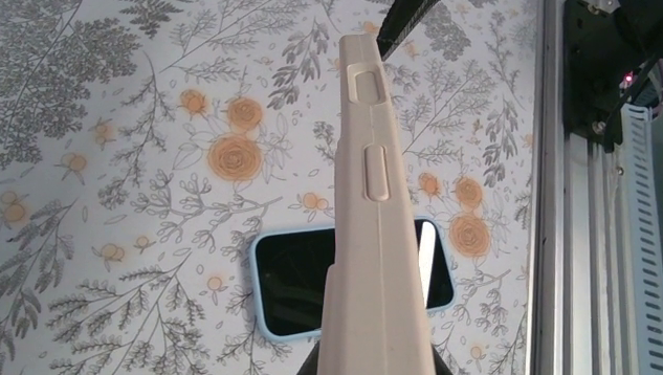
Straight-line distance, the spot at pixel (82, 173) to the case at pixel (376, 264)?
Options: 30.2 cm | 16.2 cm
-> 30.2 cm
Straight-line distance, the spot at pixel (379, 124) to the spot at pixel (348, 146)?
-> 1.0 cm
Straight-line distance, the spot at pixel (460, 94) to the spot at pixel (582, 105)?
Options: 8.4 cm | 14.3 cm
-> 14.3 cm
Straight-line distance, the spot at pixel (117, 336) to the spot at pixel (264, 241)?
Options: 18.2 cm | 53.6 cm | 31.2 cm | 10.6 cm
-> 10.6 cm
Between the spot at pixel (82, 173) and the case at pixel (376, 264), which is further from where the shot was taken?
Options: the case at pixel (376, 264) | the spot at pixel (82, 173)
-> the spot at pixel (82, 173)
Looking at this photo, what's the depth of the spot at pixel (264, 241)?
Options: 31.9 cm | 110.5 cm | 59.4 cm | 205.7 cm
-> 31.9 cm
